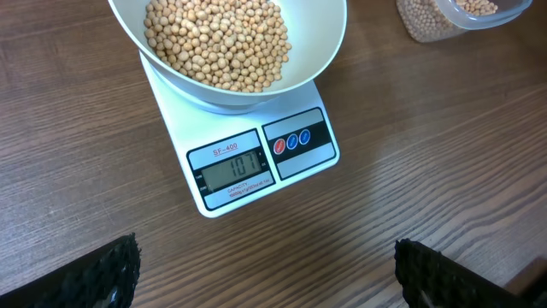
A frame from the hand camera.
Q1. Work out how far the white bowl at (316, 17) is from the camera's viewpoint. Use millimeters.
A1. 239 millimeters.

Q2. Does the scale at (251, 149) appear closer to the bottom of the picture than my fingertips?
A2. No.

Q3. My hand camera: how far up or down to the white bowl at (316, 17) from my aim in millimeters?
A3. Up by 74 millimeters.

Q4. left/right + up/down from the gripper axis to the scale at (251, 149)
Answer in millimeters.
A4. Left by 21 millimeters, down by 36 millimeters.

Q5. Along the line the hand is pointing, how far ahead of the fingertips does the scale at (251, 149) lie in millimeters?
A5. 162 millimeters.

